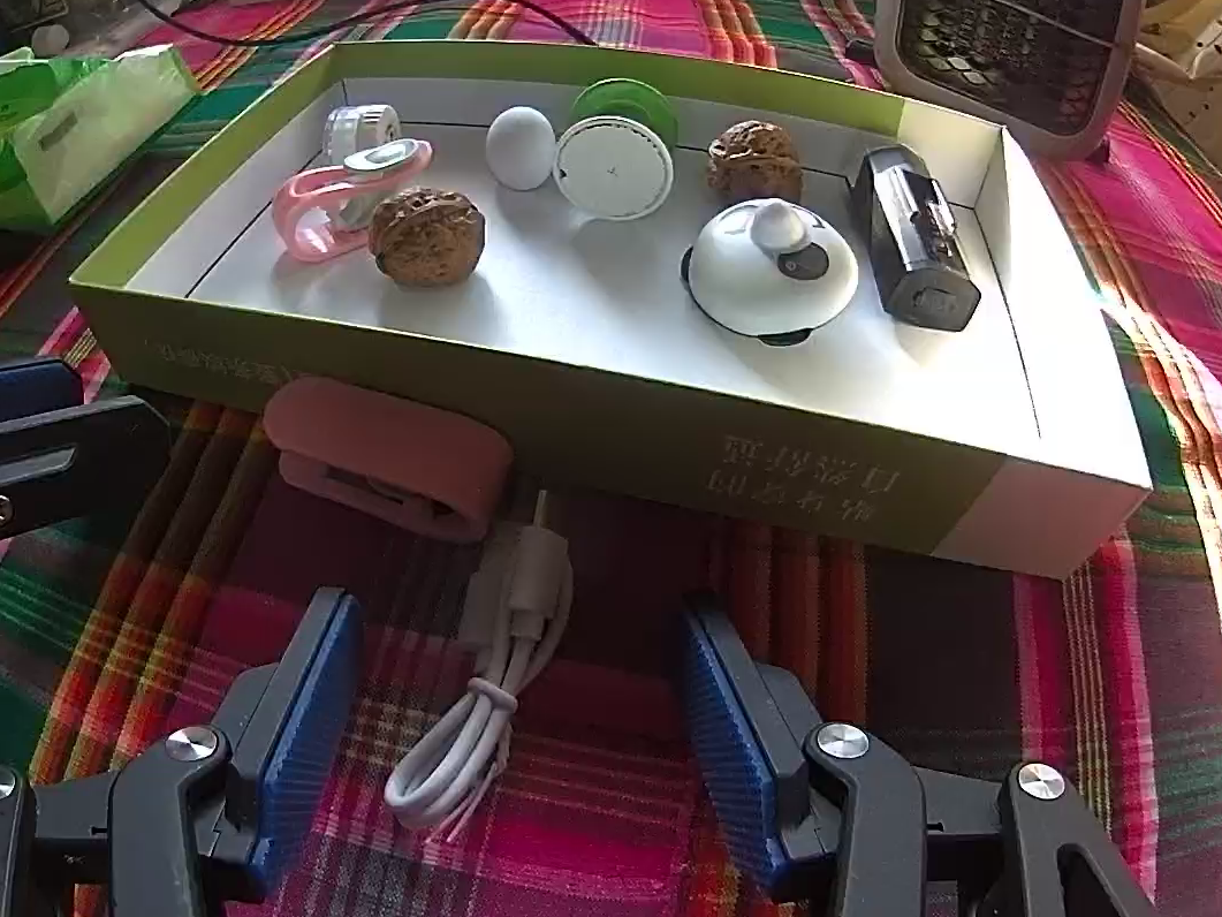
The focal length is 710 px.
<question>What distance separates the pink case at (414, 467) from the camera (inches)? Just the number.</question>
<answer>5.0</answer>
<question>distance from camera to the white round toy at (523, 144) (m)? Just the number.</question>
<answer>0.199</answer>
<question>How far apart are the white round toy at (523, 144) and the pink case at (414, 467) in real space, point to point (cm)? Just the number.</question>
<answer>11.8</answer>
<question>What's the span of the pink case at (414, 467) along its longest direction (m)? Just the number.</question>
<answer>0.049</answer>
